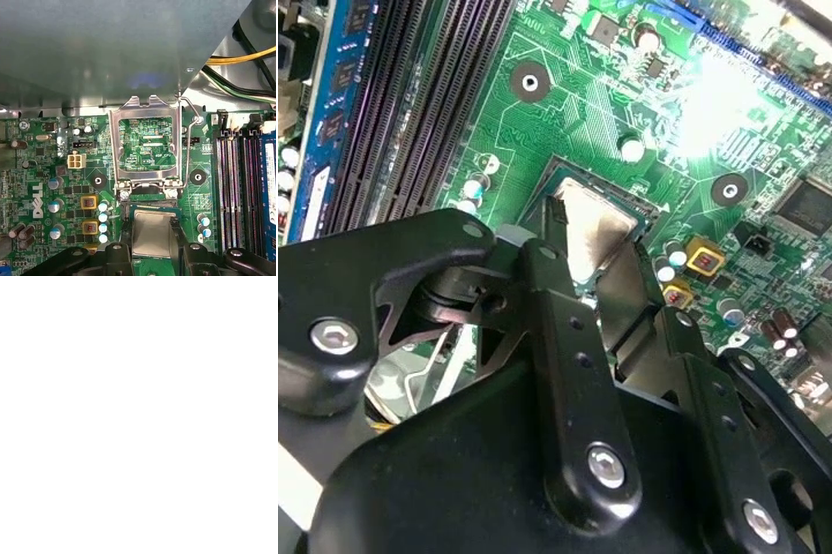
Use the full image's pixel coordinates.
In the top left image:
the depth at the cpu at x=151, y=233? 0.164 m
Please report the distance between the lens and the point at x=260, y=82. 0.186 m
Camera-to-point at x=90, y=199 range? 0.166 m
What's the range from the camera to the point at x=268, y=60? 0.188 m
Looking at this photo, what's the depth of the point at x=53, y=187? 0.165 m
